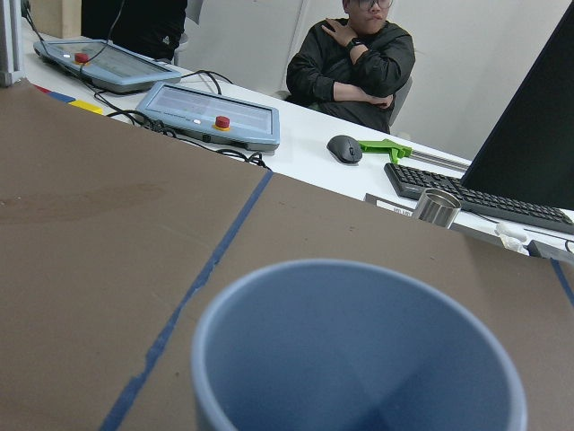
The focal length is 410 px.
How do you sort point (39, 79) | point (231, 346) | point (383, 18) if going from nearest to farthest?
point (231, 346), point (39, 79), point (383, 18)

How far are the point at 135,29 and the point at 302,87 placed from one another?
621 mm

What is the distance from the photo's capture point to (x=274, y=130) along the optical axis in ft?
2.95

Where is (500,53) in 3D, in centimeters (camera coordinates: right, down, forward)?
(110.0, -83.0, 213.9)

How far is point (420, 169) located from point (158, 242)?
79.2cm

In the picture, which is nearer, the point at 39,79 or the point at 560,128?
the point at 560,128

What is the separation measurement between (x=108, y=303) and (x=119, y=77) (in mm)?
756

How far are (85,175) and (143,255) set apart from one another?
145 millimetres

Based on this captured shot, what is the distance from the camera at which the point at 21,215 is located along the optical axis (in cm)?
37.0

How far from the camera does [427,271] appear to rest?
46.6 centimetres

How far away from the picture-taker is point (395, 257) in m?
0.47

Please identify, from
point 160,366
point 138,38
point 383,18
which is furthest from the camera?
point 383,18

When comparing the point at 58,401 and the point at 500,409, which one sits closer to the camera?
the point at 500,409

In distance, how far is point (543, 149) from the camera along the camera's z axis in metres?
0.58

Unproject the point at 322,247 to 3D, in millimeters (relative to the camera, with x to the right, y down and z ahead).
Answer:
(37, 36, 452)

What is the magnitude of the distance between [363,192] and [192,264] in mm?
520

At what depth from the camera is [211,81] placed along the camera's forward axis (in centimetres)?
114.4

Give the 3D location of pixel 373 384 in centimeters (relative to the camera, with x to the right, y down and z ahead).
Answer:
(3.2, 6.4, 15.5)

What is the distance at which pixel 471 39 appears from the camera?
7.020 ft

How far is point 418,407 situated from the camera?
141mm

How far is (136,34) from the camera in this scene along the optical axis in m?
1.45

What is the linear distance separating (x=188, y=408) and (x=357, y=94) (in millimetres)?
1421

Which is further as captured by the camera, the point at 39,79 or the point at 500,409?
the point at 39,79
